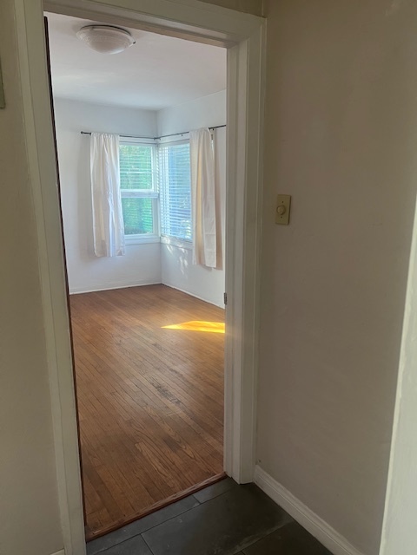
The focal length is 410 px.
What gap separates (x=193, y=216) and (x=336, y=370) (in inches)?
148

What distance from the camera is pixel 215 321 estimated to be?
4492mm

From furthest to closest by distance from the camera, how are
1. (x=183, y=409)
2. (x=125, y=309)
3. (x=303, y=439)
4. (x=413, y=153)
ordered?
1. (x=125, y=309)
2. (x=183, y=409)
3. (x=303, y=439)
4. (x=413, y=153)

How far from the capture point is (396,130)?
1.21 m

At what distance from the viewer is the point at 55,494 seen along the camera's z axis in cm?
149

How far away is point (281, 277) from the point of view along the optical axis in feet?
5.58

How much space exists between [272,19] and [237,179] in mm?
619

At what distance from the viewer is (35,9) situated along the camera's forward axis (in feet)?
3.92

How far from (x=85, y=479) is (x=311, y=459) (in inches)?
44.7

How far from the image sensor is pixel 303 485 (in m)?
1.73

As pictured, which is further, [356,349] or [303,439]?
[303,439]

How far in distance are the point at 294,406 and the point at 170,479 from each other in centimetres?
79

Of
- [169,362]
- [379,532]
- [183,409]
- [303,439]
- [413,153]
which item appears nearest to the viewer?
[413,153]

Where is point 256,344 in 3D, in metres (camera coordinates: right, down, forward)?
(0.22, 0.31, 1.86)

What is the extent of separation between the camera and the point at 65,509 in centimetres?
151

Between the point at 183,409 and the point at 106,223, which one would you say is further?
the point at 106,223

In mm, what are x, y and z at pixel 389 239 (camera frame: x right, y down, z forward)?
(563, -117, 1272)

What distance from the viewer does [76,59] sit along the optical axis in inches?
129

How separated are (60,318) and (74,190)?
433 cm

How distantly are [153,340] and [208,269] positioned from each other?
4.90ft

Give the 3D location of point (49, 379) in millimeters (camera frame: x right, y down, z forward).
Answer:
(-548, 351, 1408)

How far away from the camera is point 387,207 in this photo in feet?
4.15

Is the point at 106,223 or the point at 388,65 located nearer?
the point at 388,65
